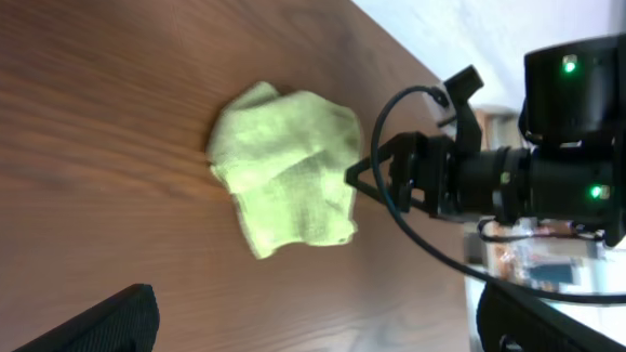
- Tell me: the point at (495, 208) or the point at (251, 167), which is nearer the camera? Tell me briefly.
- The point at (495, 208), by the look of it.
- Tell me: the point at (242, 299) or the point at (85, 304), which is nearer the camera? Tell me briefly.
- The point at (85, 304), by the look of it.
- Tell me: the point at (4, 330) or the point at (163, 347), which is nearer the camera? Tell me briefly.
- The point at (4, 330), by the look of it.
